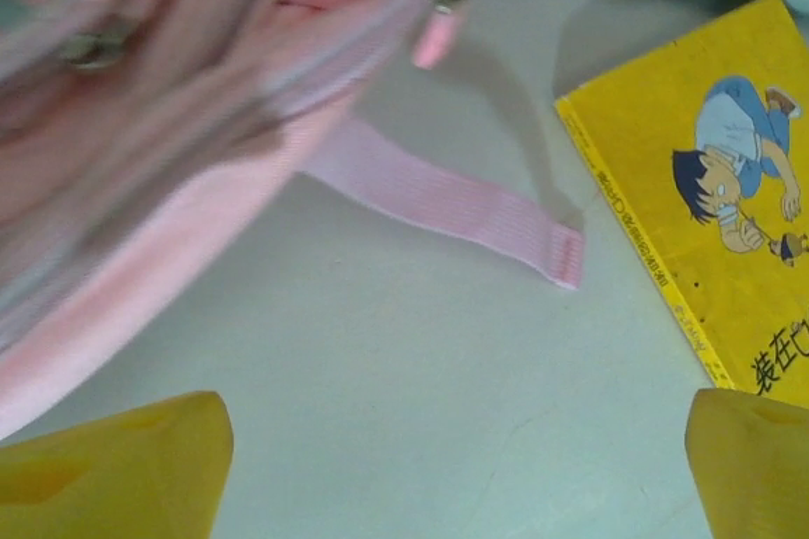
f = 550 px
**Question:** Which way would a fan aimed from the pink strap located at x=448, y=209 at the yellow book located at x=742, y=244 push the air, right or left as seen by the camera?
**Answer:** Right.

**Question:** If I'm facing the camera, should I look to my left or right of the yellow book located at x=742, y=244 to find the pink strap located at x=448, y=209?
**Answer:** Right.

